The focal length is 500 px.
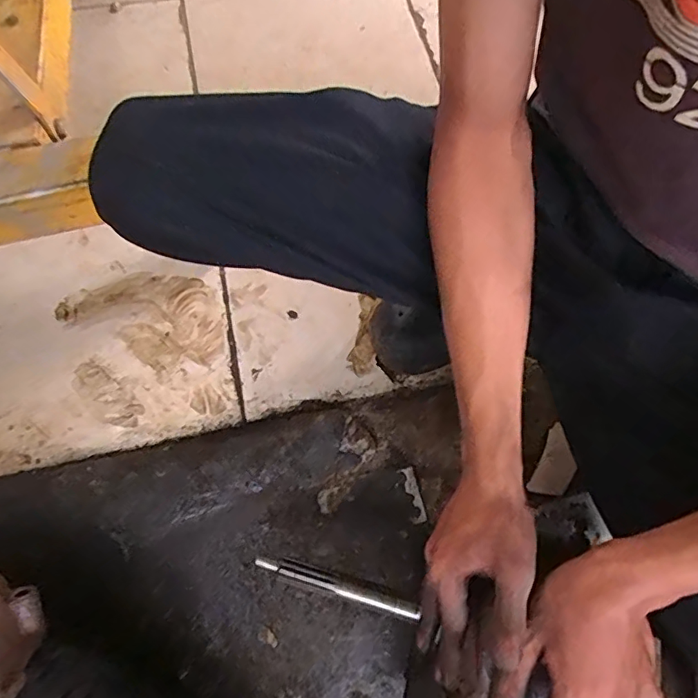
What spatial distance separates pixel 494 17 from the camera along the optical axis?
0.27 m

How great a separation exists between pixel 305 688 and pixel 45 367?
1.604 ft

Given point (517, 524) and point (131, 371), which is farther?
point (131, 371)

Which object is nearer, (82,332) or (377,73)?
(82,332)

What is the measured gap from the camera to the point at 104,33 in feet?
2.65

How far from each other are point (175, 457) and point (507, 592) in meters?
0.40

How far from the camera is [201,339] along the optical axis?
0.67 m

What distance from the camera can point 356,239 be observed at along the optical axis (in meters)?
0.45

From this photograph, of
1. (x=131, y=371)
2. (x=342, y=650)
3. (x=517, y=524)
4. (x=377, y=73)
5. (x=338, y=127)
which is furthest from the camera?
(x=377, y=73)

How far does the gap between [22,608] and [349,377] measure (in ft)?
1.32

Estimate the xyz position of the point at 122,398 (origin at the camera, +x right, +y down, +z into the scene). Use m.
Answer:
(-0.286, 0.062, 0.633)

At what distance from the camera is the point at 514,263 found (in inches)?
14.24

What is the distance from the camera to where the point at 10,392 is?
626 mm

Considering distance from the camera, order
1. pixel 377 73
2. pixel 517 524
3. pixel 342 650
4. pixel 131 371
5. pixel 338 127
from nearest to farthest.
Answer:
pixel 517 524
pixel 338 127
pixel 342 650
pixel 131 371
pixel 377 73

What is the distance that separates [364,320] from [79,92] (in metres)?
0.49

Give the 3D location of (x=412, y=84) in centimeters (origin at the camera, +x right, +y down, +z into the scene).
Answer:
(10.8, -45.2, 85.8)

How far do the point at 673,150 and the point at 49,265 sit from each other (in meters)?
0.73

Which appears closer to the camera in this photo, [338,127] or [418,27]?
[338,127]

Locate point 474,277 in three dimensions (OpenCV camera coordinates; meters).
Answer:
(0.090, -0.051, 0.358)

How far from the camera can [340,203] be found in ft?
1.39

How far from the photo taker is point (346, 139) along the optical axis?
0.40 meters

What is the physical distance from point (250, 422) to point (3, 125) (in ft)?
1.44

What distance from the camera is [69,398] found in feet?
2.07
